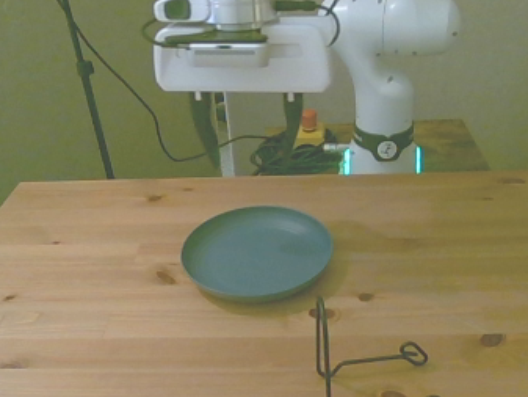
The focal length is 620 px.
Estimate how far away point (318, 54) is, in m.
0.660
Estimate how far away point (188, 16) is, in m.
0.646
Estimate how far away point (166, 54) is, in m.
0.688
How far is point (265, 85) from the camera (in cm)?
68.7
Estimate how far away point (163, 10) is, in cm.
65.0
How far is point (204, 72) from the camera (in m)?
0.691
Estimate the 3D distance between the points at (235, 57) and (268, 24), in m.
0.052
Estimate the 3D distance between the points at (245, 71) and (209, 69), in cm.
4.1
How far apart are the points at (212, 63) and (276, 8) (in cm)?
9.3
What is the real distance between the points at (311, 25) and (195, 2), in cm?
12.2
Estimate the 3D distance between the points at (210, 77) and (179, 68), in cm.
3.7
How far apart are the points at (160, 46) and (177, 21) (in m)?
0.041
